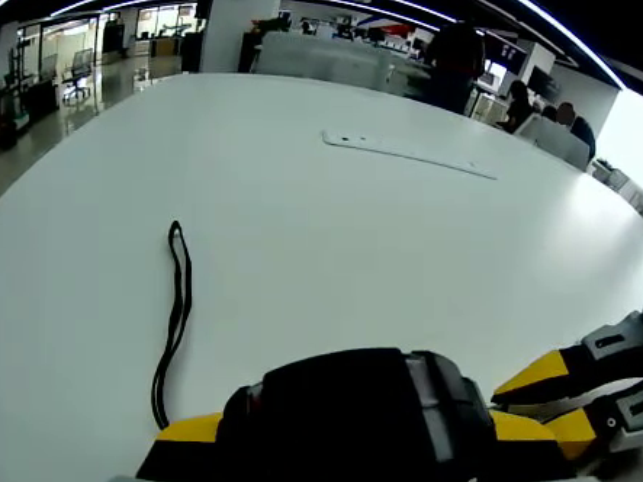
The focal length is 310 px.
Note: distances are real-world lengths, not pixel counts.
1. Any idea how far point column 336, row 299 is from point column 363, row 272?
Best guess: 0.035 m.
2. Estimate how far point column 585, row 266 lies from point column 488, row 90 in the physical scene.
Looks like 3.443 m.
3. How far does the camera sit from point column 585, row 266?
It's 0.300 m away.
4. Of point column 292, row 260 and point column 610, row 135, which lies nearer to the camera?
Point column 292, row 260 is in front.
